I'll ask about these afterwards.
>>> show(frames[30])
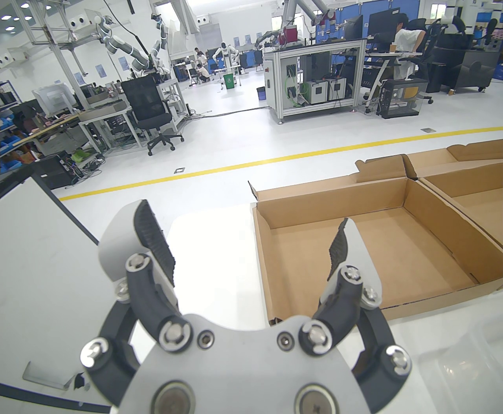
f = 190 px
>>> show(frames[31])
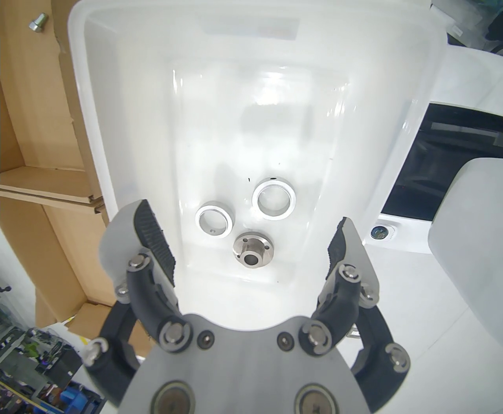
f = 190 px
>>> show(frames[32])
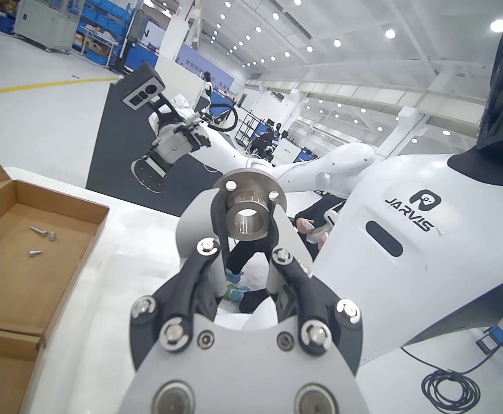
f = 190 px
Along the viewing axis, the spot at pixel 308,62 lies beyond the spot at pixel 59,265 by 20.7 ft.
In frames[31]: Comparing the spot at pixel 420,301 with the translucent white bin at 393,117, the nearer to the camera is the translucent white bin at 393,117.
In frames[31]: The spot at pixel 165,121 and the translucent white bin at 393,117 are 0.8 ft apart.
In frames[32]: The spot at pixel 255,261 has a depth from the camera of 6.3 ft.
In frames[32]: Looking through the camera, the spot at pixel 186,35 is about 18.4 ft away.
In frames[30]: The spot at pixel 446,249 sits 1.0 ft from the camera.
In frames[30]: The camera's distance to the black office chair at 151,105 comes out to 8.8 ft.
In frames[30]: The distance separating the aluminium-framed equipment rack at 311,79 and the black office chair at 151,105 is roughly 8.0 ft.
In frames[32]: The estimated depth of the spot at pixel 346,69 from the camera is 19.7 ft.
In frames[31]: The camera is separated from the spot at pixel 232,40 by 0.5 ft.
